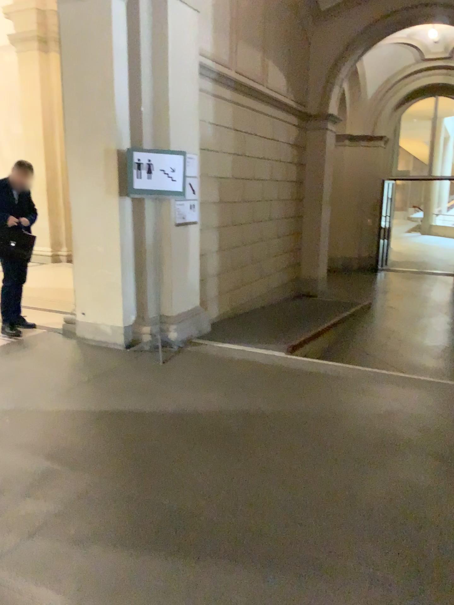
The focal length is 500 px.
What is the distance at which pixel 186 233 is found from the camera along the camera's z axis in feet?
15.8

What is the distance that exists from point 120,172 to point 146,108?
0.63 metres

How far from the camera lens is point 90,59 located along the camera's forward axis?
14.2 feet

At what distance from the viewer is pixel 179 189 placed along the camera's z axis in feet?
14.4

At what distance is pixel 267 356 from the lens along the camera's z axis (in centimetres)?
455

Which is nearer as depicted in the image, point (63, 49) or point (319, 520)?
point (319, 520)

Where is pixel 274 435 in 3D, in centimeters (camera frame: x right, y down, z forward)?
(29, 84, 314)

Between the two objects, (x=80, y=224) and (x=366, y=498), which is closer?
(x=366, y=498)

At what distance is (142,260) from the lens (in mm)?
4742

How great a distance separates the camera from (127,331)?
188 inches

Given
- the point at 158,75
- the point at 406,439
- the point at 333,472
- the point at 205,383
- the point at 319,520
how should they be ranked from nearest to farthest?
1. the point at 319,520
2. the point at 333,472
3. the point at 406,439
4. the point at 205,383
5. the point at 158,75

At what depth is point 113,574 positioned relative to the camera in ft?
6.56

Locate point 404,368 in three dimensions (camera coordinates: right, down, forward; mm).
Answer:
(1536, 592, 4383)

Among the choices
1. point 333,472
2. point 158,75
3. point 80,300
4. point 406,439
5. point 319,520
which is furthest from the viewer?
point 80,300

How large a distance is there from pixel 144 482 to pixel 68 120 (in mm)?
3330

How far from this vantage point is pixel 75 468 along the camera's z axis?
2736mm

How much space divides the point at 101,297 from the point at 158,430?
6.44ft

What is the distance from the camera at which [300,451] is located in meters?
2.95

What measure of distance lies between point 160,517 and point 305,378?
6.56 ft

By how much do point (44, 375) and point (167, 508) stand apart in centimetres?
206

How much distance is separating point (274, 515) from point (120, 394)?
1.71 m

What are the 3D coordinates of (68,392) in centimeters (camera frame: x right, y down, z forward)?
(-119, 68, 374)

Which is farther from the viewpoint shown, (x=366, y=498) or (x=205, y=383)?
(x=205, y=383)
